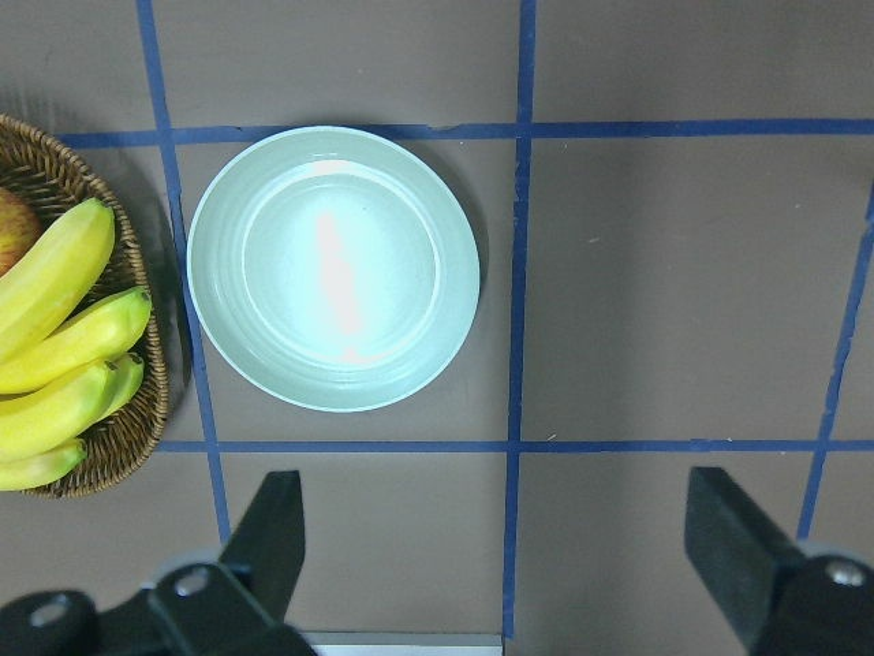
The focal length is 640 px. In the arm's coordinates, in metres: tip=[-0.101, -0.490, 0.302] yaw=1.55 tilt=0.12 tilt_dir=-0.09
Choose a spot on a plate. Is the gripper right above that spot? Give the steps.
Plate: at (335, 263)
Spot straight below the gripper: (477, 249)
Error right in the picture ≈ -0.098 m
Error up in the picture ≈ -0.010 m
Picture right, in the arm's axes = (cos(yaw), sin(yaw)) = (cos(1.55), sin(1.55)) = (0.021, 1.000)
Picture up, in the arm's axes = (-sin(yaw), cos(yaw)) = (-1.000, 0.021)
Move = error right × picture right + error up × picture up = -0.098 × (0.021, 1.000) + (-0.010) × (-1.000, 0.021) = (0.008, -0.098) m
New position = tip + move = (-0.101, -0.490) + (0.008, -0.098) = (-0.093, -0.588) m
Length of the move = √(0.008² + (-0.098)²) = 0.098 m
Lined up (within 0.02 m)? 0.098 ≥ 0.02, so no
